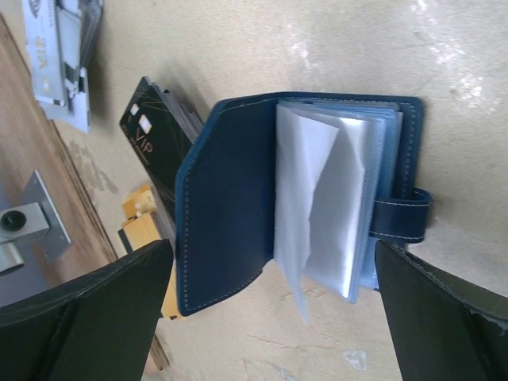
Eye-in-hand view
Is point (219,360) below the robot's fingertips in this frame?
yep
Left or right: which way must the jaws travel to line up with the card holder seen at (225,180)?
left
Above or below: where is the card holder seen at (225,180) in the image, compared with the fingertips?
above
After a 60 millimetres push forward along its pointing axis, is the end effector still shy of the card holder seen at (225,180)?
nope
